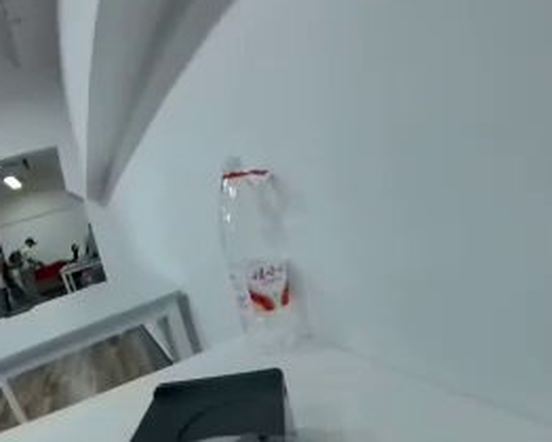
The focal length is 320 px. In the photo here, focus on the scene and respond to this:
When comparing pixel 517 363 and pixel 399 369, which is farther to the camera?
pixel 399 369

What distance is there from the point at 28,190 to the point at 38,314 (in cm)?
479.8

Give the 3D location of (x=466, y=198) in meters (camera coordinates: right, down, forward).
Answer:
(0.164, -0.024, 0.257)

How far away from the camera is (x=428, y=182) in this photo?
0.287 metres

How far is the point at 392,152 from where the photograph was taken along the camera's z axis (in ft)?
1.032

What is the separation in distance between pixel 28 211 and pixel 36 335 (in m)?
5.193

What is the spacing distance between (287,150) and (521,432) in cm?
42.8

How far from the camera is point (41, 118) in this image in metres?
2.917

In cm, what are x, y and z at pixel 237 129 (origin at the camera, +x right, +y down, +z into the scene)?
(-6.6, -15.9, 55.0)

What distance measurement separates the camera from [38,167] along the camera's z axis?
191.16 inches

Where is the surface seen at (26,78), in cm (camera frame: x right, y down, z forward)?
(-264.1, -166.3, 285.8)

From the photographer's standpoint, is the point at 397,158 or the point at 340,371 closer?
the point at 397,158

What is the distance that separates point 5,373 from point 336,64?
1.163 meters

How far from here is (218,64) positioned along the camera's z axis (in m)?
0.552

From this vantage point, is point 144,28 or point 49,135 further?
point 49,135

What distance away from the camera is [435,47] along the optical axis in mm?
245

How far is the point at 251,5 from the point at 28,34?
11.333ft

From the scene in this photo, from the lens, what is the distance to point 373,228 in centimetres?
35.6

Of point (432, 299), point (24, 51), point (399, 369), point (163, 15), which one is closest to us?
point (432, 299)

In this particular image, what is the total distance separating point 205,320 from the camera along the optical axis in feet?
3.245

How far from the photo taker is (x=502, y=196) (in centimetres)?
22.7

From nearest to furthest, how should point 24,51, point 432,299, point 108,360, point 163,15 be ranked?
point 432,299, point 163,15, point 108,360, point 24,51

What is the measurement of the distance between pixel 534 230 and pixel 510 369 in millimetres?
132
